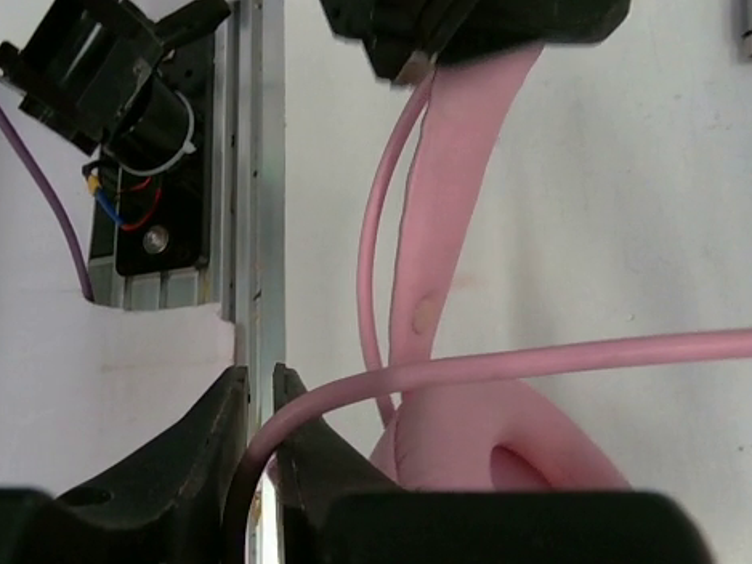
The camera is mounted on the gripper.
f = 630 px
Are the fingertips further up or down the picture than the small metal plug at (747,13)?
Down
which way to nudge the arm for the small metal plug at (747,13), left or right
Right
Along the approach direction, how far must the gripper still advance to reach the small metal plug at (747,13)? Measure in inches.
9.3 in
